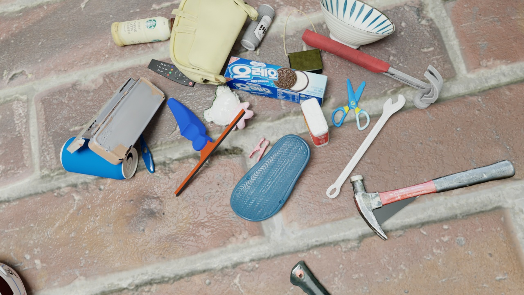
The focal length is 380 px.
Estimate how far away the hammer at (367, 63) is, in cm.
80.7
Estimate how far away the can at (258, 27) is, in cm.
89.1
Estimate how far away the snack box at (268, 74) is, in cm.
84.6
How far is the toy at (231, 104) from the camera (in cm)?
84.5
